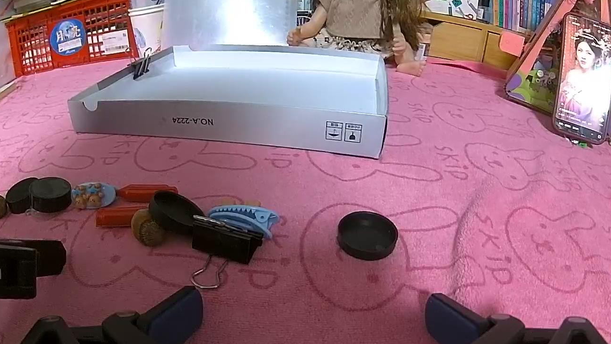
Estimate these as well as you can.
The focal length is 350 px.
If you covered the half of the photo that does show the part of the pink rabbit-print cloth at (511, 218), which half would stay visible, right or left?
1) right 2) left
2
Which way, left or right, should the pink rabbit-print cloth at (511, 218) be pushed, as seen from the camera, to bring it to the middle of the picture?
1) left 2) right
1
